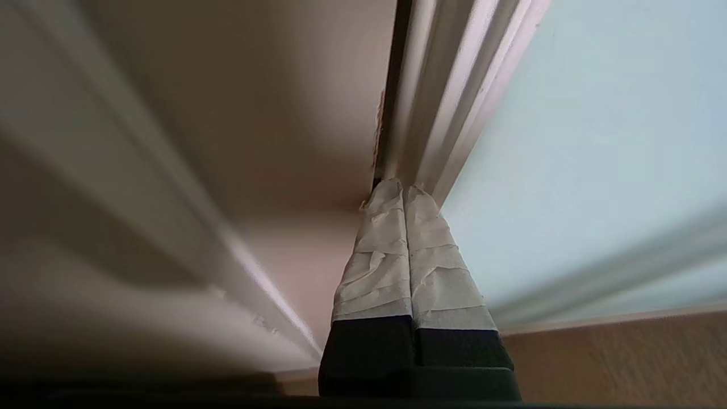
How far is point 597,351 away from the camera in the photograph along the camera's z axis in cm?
80.7

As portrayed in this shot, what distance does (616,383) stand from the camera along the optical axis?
761 millimetres

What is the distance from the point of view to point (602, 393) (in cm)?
76.1

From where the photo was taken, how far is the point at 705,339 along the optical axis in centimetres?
80.9

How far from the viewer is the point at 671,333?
81.2 centimetres
